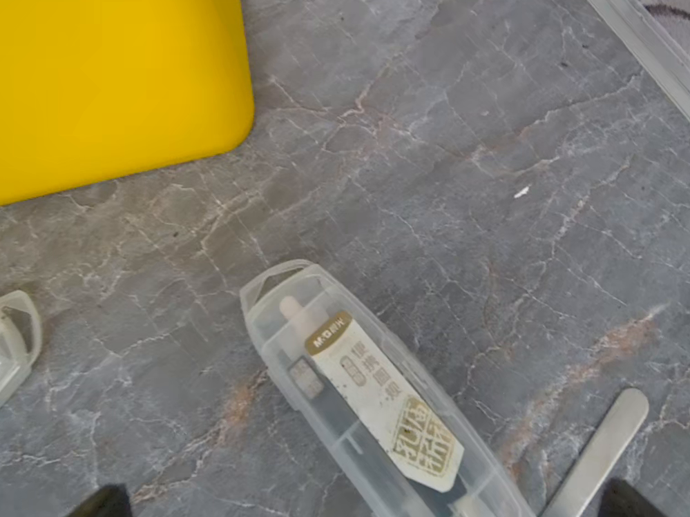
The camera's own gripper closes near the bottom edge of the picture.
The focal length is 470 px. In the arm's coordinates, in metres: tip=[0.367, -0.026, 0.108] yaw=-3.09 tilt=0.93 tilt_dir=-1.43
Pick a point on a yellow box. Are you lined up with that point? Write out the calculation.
Yellow box: at (66, 73)
Spot straight below the gripper: (383, 509)
Gap right in the picture ~ -0.107 m
Gap up in the picture ~ 0.132 m
Picture right, in the arm's axes = (cos(yaw), sin(yaw)) = (cos(-3.09), sin(-3.09)) = (-0.999, -0.052)
Picture up, in the arm's axes = (-sin(yaw), cos(yaw)) = (0.052, -0.999)
Move = gap right * picture right + gap up * picture up = -0.107 * (-0.999, -0.052) + 0.132 * (0.052, -0.999) = (0.114, -0.126) m
New position = tip + move = (0.367, -0.026) + (0.114, -0.126) = (0.481, -0.152) m
Length of the move = sqrt(0.114**2 + (-0.126)**2) = 0.170 m
Lined up (within 0.02 m)? 0.170 >= 0.02, so no
